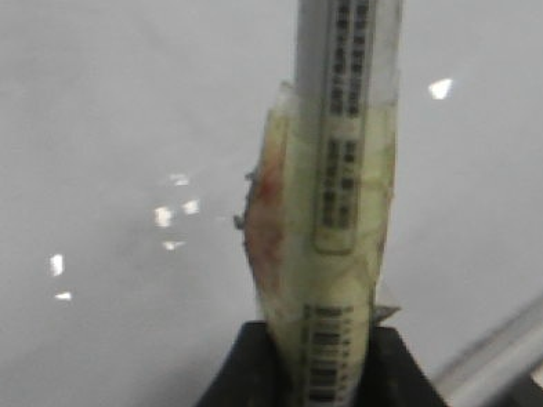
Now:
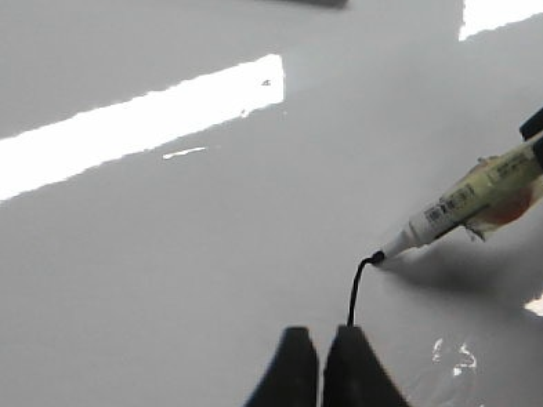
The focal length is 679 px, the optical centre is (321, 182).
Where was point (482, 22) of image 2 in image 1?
out of view
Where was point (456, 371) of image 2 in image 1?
hidden
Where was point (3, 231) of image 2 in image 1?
out of view
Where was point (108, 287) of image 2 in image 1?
out of view
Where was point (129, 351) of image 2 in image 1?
out of view
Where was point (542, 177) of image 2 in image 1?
moved
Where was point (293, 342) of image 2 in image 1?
on the gripper
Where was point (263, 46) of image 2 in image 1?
out of view
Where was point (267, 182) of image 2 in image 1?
out of view
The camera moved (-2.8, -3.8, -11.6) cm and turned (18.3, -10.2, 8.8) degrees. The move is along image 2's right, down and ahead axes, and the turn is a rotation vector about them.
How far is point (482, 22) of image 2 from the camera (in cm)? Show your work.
Match in image 1: out of view, so can't triangulate
Depth ≈ 41.8 cm
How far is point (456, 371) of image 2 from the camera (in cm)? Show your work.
Match in image 1: hidden, so can't triangulate
Depth ≈ 30.6 cm
